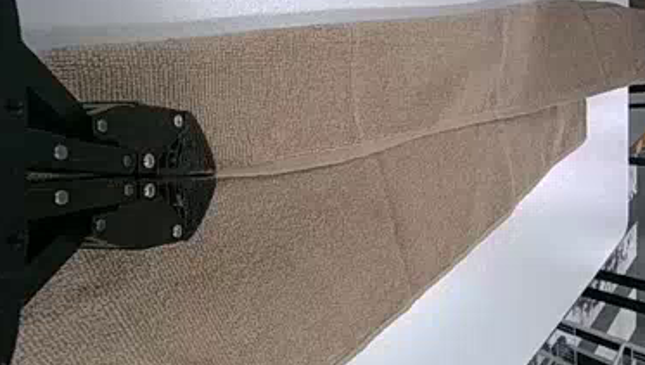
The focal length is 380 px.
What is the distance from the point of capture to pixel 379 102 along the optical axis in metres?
0.28

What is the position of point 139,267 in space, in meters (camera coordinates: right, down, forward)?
(-0.093, 0.043, 0.196)

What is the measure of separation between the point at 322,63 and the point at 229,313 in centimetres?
16.8

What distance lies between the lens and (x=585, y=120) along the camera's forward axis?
527 millimetres

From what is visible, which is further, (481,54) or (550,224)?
(550,224)

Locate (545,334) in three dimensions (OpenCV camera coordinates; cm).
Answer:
(31.8, 21.7, 52.1)

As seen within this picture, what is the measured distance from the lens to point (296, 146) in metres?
0.24

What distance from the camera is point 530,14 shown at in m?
0.39

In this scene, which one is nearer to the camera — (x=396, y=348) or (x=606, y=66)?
(x=396, y=348)

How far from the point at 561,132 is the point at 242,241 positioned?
456 millimetres

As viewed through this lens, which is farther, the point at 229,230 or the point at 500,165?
the point at 500,165

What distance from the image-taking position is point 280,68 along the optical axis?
23.1 cm

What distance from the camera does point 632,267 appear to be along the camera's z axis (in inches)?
154.89

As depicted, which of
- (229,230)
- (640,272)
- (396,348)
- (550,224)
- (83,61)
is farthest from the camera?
(640,272)

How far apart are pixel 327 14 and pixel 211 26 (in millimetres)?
82

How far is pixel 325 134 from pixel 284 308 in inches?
4.73

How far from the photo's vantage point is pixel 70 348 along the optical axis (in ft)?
0.60

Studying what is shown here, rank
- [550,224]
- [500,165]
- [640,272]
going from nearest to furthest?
[500,165] → [550,224] → [640,272]

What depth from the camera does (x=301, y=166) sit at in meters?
0.25

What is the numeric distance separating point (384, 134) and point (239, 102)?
0.12 meters

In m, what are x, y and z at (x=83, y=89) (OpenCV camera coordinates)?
(-0.108, -0.043, 0.174)

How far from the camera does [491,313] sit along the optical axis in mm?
421

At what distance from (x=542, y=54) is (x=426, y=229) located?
259mm
